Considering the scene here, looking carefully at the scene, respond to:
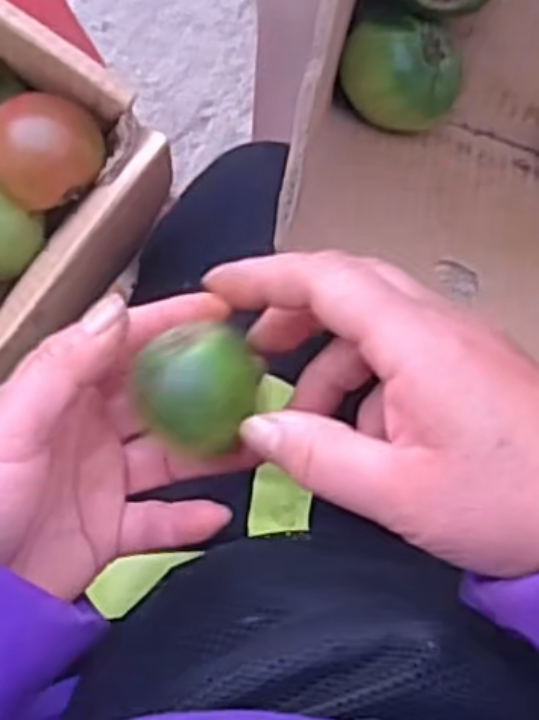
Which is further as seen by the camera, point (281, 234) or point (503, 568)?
point (281, 234)

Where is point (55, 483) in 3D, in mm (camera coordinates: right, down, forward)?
(-74, 43, 331)

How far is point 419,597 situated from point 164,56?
800mm

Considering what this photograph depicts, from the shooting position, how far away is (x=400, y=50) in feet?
1.631

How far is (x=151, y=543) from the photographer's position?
0.344 meters

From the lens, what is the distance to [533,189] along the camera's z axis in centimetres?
54.2

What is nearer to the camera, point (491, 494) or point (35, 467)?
point (491, 494)

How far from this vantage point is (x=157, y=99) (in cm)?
102.4

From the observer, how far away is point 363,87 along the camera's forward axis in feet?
1.672

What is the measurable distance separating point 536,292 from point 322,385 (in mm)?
171

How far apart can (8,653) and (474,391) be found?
0.515ft

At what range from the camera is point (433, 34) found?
50.6 centimetres

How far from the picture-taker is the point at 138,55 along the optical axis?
102.8 cm

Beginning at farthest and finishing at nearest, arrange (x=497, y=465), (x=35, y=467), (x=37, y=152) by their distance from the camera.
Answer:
(x=37, y=152) > (x=35, y=467) > (x=497, y=465)

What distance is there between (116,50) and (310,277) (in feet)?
2.679

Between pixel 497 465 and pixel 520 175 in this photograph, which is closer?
pixel 497 465

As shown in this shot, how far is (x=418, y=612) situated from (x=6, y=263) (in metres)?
0.266

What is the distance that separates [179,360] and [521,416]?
0.111 meters

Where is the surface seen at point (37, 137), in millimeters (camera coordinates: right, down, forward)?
(-106, -100, 445)

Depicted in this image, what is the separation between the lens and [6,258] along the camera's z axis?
476 millimetres

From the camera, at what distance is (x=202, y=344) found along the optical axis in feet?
1.044

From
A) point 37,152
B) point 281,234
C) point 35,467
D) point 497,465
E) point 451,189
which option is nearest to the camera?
point 497,465

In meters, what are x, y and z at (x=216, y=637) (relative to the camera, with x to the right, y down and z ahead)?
(-0.020, 0.106, 0.366)
